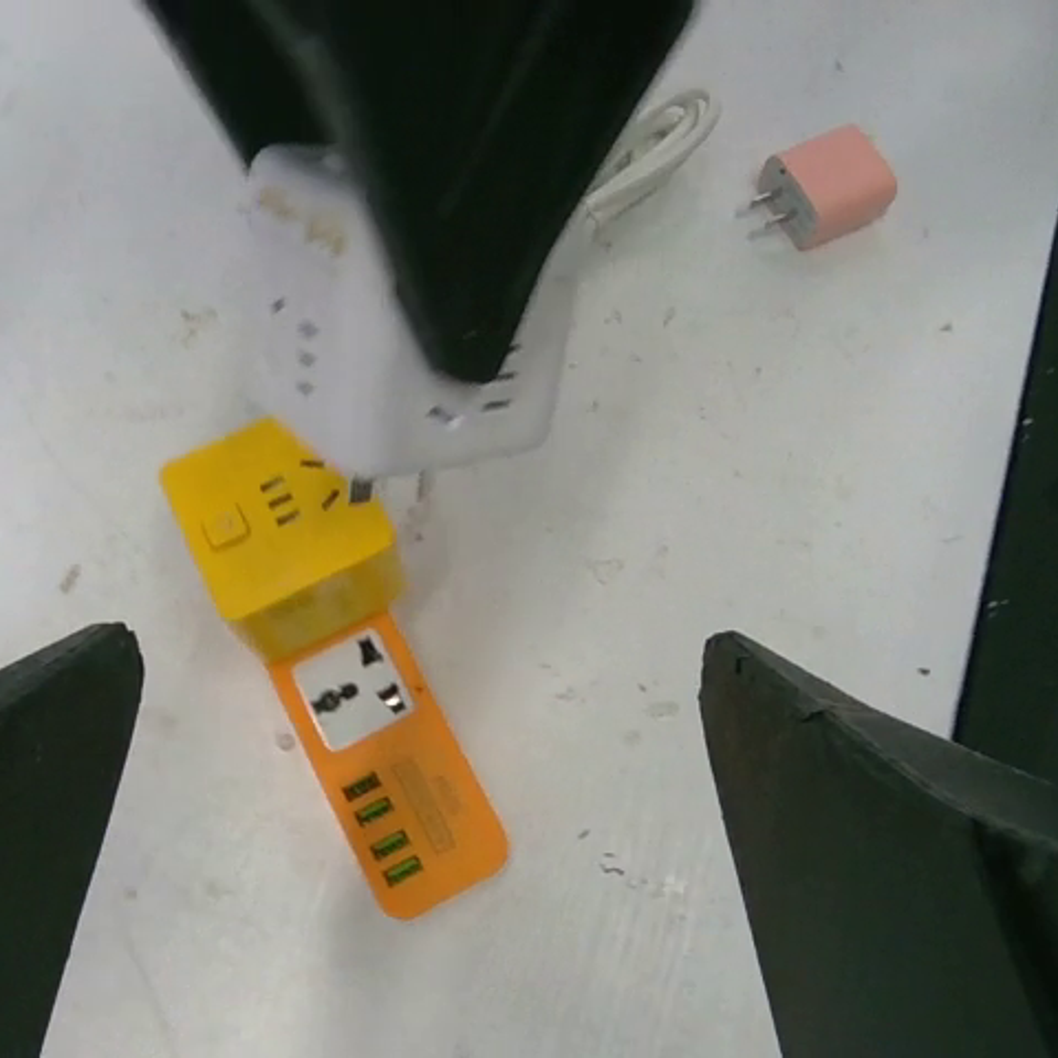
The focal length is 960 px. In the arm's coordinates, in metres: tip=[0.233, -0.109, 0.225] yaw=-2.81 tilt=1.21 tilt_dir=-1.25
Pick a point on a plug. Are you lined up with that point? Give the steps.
Plug: pixel (827, 181)
Going straight down, the gripper lands at: (418, 763)
Error right in the picture ~ 0.173 m
Error up in the picture ~ 0.250 m
Picture right, in the arm's axes = (cos(yaw), sin(yaw)) = (cos(-2.81), sin(-2.81)) = (-0.946, -0.326)
Picture up, in the arm's axes = (-sin(yaw), cos(yaw)) = (0.326, -0.946)
Move = error right * picture right + error up * picture up = 0.173 * (-0.946, -0.326) + 0.250 * (0.326, -0.946) = (-0.082, -0.293) m
New position = tip + move = (0.233, -0.109) + (-0.082, -0.293) = (0.151, -0.402) m
Distance to move = sqrt((-0.082)**2 + (-0.293)**2) = 0.304 m
Lined up (within 0.02 m)? 0.304 >= 0.02, so no
